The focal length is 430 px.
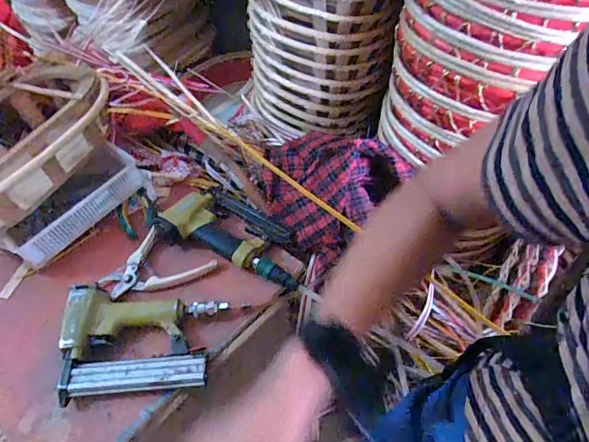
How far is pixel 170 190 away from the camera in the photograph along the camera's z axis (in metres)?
0.816

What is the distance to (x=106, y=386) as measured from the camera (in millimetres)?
560

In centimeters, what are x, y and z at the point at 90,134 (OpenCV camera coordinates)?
(-36.5, -15.4, 77.7)

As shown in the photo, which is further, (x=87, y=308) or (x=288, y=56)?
(x=288, y=56)

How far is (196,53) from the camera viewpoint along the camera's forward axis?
1.340 meters

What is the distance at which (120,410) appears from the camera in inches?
22.26

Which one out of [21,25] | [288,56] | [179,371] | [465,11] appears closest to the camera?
[465,11]

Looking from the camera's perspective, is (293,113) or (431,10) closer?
(431,10)

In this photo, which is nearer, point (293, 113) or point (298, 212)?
point (298, 212)

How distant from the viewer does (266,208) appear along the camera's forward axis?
0.731m

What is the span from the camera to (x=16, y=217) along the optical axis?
2.298ft

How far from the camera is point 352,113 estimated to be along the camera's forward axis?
2.792ft

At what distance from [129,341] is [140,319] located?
0.106 feet

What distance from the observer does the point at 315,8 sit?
0.663 m

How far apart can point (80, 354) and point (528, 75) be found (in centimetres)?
67.0

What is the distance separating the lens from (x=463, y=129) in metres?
0.610

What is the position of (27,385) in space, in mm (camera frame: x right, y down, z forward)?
(-366, 226, 596)

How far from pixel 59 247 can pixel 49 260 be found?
0.086ft

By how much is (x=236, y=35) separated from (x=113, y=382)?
1200mm

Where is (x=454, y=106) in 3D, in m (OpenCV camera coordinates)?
(0.218, -0.156, 0.593)

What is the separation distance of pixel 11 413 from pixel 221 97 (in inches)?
27.45

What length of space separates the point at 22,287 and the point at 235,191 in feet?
1.241

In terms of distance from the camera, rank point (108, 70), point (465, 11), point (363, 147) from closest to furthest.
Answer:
point (465, 11)
point (363, 147)
point (108, 70)
